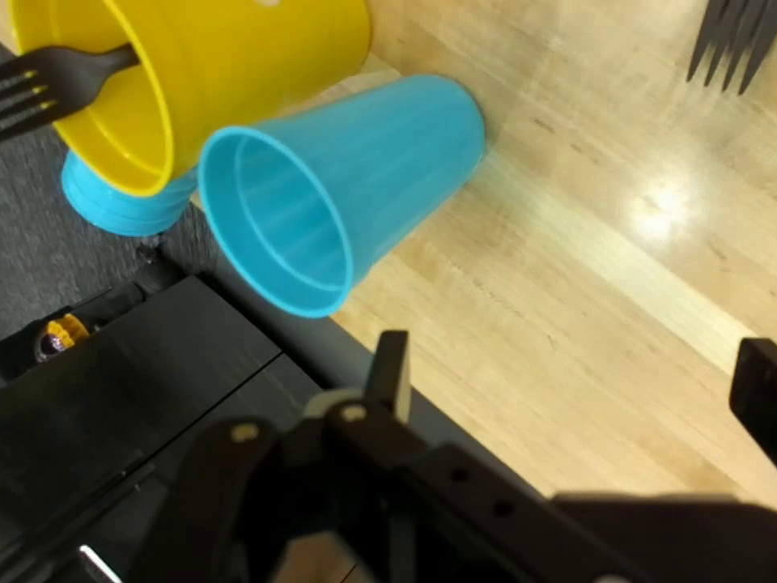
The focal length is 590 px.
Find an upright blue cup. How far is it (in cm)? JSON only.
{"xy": [392, 162], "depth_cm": 22.2}
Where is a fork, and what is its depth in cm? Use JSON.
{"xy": [67, 77], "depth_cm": 23.7}
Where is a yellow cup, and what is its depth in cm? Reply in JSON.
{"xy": [270, 60], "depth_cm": 23.9}
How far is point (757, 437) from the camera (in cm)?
14.8
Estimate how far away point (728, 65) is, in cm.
21.8
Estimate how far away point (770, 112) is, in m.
0.22
